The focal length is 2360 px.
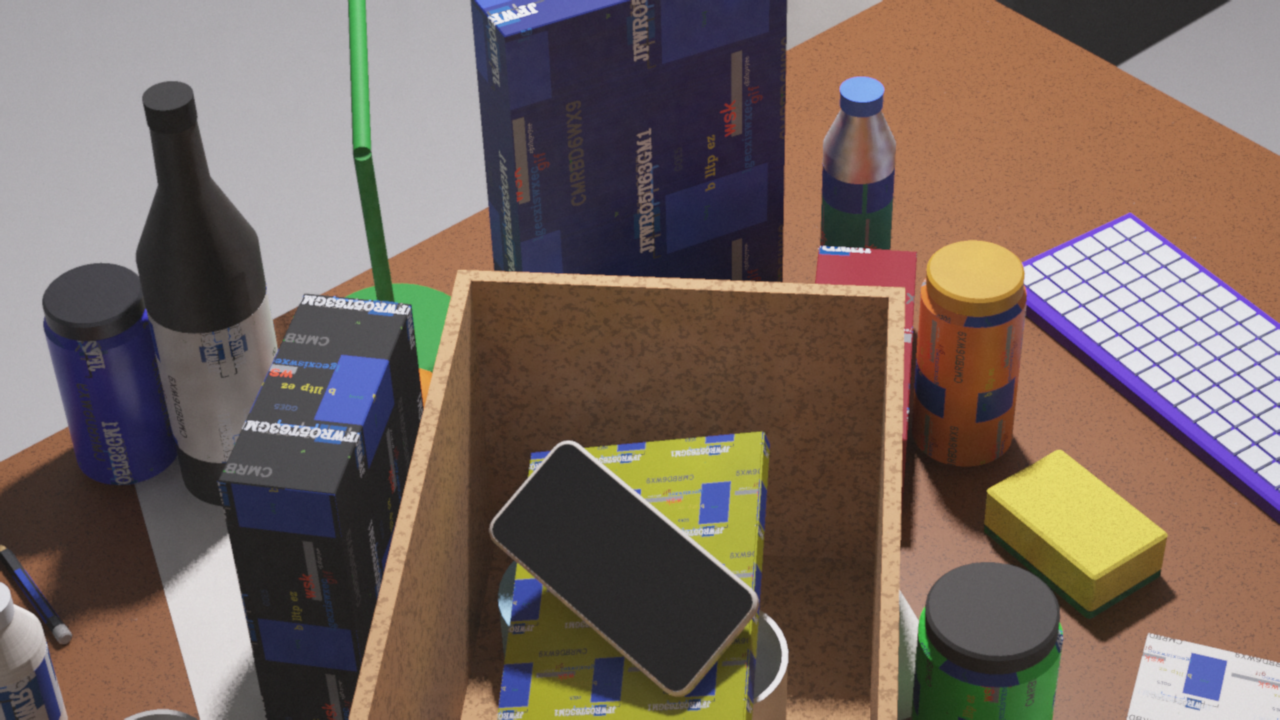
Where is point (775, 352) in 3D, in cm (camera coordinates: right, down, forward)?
(8.0, -0.4, 138.9)

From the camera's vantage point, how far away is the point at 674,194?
1.610 m

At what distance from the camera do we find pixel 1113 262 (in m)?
1.691

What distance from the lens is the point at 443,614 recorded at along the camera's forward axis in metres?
1.330

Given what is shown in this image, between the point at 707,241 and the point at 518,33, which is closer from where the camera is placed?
the point at 518,33

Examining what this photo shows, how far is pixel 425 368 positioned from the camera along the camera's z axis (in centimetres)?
162.3

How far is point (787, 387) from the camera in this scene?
55.36 inches

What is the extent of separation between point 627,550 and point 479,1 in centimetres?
40.6

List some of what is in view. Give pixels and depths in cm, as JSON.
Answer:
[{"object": "box", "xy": [322, 497], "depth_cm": 126.0}, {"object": "phone", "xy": [624, 568], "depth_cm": 127.6}]

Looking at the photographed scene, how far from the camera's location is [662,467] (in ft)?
4.407

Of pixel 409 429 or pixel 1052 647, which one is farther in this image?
pixel 409 429

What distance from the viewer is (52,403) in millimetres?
2651

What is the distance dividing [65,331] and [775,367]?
0.449m

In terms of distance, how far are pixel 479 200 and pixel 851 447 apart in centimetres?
153.3

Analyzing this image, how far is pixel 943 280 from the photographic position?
1479 millimetres

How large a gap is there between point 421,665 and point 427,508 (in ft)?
0.277

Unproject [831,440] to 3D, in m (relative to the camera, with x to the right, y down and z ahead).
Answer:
(0.116, 0.049, 1.431)

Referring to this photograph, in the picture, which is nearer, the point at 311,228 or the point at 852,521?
the point at 852,521
